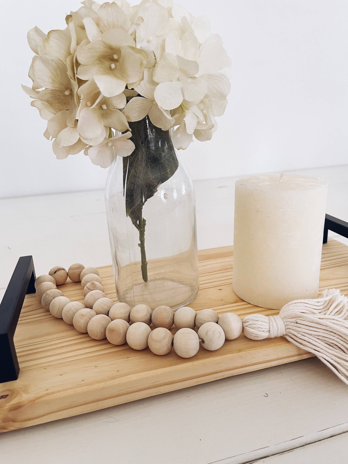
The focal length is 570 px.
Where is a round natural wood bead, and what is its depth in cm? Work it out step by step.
Position in the image: (186, 342)
Endpoints: (186, 327), (186, 357)
Apparent span = 357 - 327 = 30 px
Physical span ≈ 2.1 cm
Distance from the camera = focal length · physical span / apparent span = 570 · 2.1 / 30 = 39.9 cm
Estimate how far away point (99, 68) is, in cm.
37.7
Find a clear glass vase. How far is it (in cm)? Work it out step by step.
Position in the image: (152, 222)
Endpoints: (144, 118), (158, 305)
Apparent span = √((158 - 144)² + (305 - 118)²) = 188 px
Physical span ≈ 15.3 cm
Distance from the camera = focal length · physical span / apparent span = 570 · 15.3 / 188 = 46.4 cm
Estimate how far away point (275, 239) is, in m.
0.451
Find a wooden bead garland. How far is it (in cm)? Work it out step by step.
Position in the image: (139, 317)
Endpoints: (36, 291), (236, 336)
Apparent span = √((236 - 36)² + (336 - 291)²) = 205 px
Physical span ≈ 15.6 cm
Distance from the camera = focal length · physical span / apparent span = 570 · 15.6 / 205 = 43.4 cm
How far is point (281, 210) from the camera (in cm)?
44.2
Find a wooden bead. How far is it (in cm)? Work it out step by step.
Position in the image: (231, 325)
Endpoints: (226, 312), (235, 337)
Apparent span = √((235 - 226)² + (337 - 312)²) = 27 px
Physical span ≈ 2.0 cm
Distance from the camera = focal length · physical span / apparent span = 570 · 2.0 / 27 = 42.2 cm
